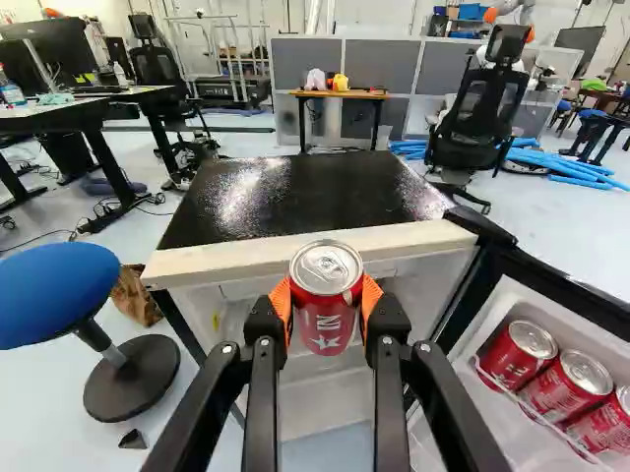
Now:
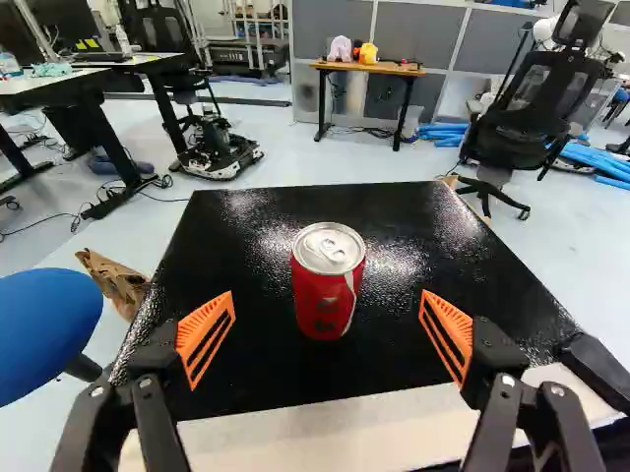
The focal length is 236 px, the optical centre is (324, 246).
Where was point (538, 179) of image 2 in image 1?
[493, 176]
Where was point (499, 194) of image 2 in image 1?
[463, 193]
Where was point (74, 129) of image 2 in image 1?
[68, 156]
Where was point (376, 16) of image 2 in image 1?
[345, 51]
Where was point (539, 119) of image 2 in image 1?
[484, 125]
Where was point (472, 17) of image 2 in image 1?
[426, 48]
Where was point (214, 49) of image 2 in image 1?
[200, 85]
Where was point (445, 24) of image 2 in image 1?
[404, 55]
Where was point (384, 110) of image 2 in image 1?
[358, 131]
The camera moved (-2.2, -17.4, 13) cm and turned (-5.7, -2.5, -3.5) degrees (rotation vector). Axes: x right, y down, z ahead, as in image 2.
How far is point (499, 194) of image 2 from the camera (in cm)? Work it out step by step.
In image 1: (463, 193)
Lens distortion: small
With the camera's turn undone = (463, 193) rotated by (5.7, 2.5, 3.5) degrees = (485, 175)
Parallax in y = 175 - 194 = -19 px
Pixels from centre = 175 - 246 = -71 px
Depth = (focal length * move down - pixels from centre * move ahead) / parallax = (236 * (-17.4) - (-71) * 13) / (-19) = (-4106.4 - (-923)) / (-19) = -3183.4 / (-19) = 167.5 cm
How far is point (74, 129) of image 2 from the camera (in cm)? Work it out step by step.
In image 1: (68, 156)
Lens distortion: too large to triangulate
Depth by eye ≈ 226.6 cm
